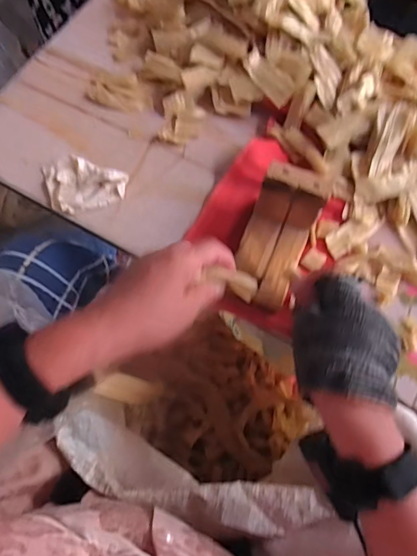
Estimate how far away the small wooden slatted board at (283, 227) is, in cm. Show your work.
Edges: (308, 170), (252, 302)
True span: about 13.1 cm
Span in pixels = sqrt((308 - 252)^2 + (302 - 170)^2) = 143 px
Focal length: about 440 px
Distance = focal length * true span / span in pixels = 440 * 13.1 / 143 = 40.3 cm
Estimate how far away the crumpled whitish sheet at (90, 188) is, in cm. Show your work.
Edges: (42, 180), (128, 180)
True span: about 9.0 cm
Span in pixels = 128 - 42 = 86 px
Distance = focal length * true span / span in pixels = 440 * 9.0 / 86 = 46.0 cm
